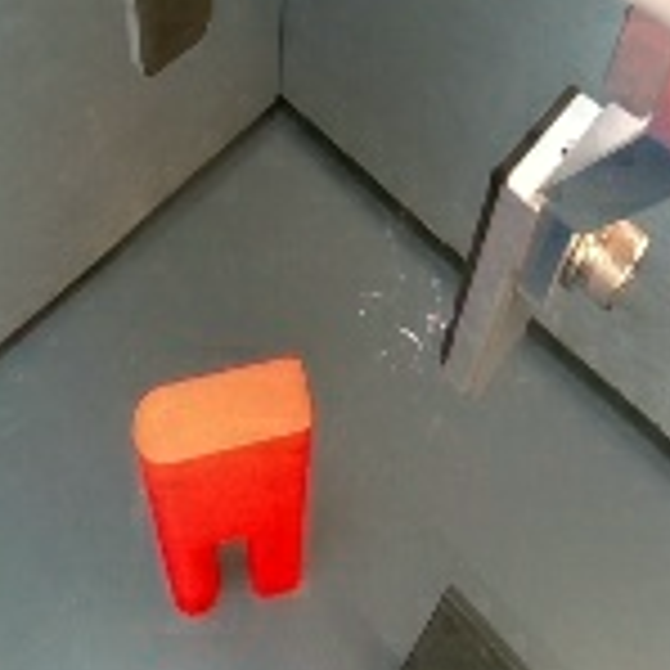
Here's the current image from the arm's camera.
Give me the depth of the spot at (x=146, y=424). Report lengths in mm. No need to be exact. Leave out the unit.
203
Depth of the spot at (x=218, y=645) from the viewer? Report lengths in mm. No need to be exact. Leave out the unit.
276
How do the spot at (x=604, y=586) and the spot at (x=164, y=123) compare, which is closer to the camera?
spot at (x=604, y=586)
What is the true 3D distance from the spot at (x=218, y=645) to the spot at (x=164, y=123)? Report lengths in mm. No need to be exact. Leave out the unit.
200
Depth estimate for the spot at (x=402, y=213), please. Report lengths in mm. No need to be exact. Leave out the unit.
383
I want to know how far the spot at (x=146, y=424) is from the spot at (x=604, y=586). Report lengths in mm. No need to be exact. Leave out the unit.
201
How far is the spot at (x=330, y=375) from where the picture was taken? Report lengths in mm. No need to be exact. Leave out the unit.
336
